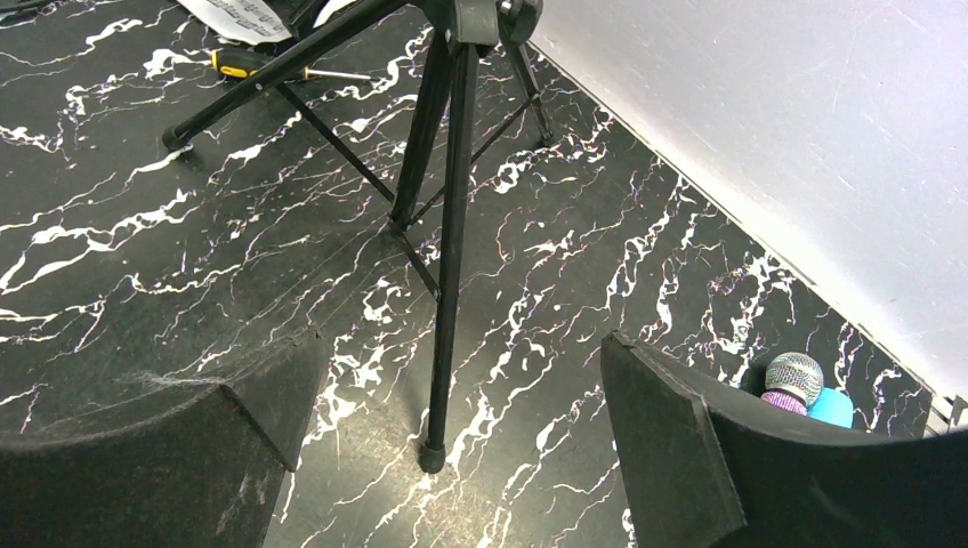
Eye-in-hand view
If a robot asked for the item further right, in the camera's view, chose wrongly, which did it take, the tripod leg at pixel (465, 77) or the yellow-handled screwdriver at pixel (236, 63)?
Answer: the yellow-handled screwdriver
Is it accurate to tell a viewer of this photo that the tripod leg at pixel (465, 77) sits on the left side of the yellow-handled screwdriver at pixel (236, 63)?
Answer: no
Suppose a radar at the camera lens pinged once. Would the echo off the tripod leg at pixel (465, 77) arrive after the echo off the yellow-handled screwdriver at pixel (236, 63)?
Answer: no
